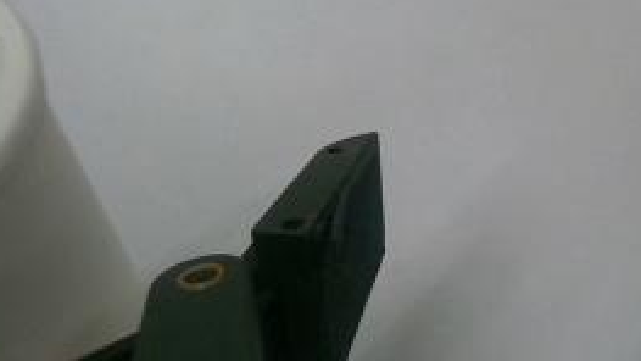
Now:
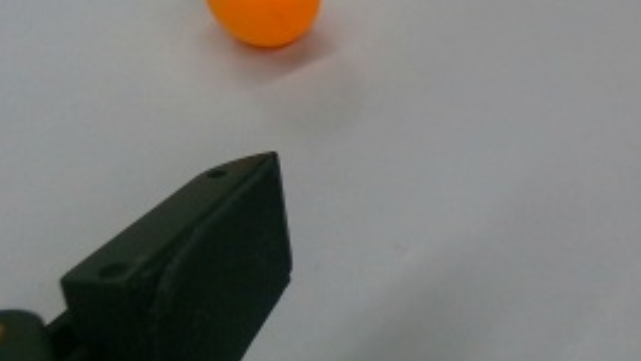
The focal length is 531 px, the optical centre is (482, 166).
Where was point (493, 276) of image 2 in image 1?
out of view
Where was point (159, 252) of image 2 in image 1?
on the gripper
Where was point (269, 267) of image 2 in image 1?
on the gripper
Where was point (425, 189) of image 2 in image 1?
out of view
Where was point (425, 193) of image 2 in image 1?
out of view
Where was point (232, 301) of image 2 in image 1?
on the gripper
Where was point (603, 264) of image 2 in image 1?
out of view
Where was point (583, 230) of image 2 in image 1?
out of view
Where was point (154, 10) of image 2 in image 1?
out of view
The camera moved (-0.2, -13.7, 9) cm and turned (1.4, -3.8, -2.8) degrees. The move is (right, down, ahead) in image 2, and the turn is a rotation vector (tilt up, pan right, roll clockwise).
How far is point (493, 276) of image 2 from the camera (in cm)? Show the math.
In image 1: out of view, so can't triangulate
Depth ≈ 16.5 cm
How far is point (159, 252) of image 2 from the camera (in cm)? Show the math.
In image 1: it moves with the camera, so can't triangulate
Depth ≈ 6.3 cm
